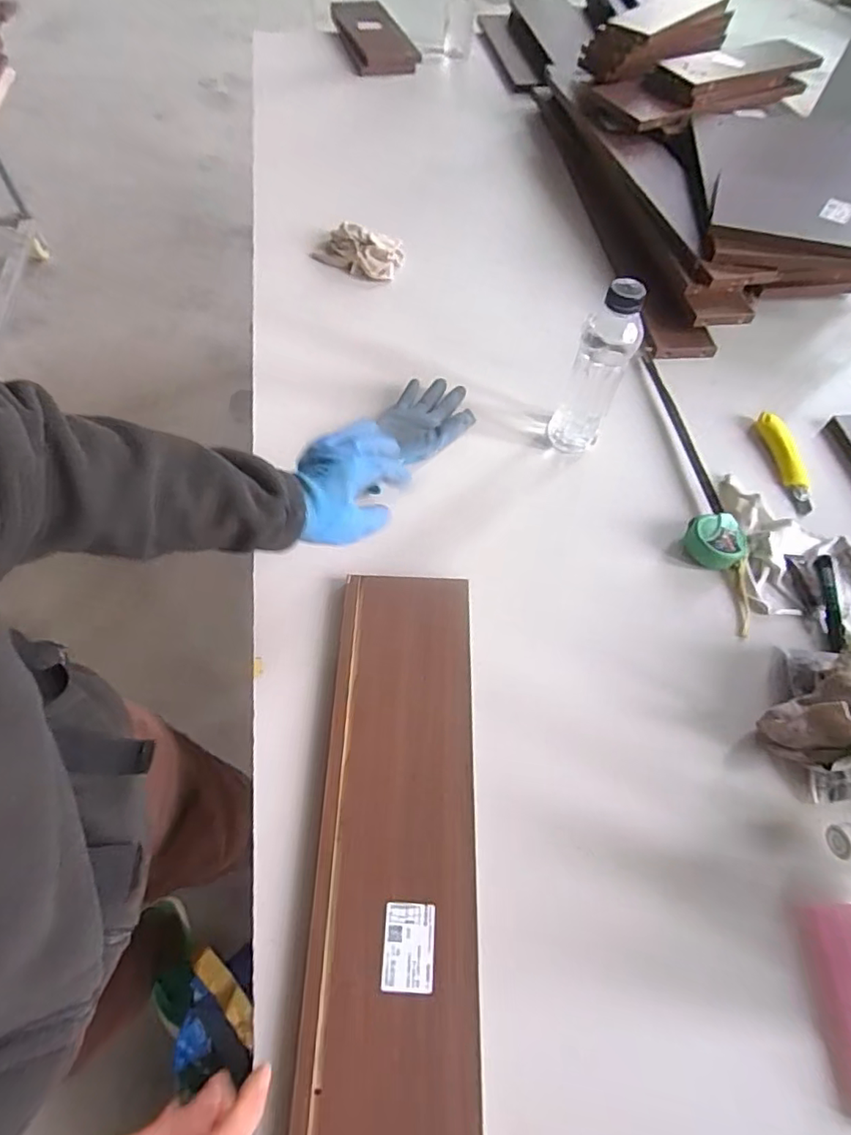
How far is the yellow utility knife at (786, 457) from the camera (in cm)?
77.3
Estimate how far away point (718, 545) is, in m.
0.667
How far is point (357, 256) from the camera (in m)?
0.931
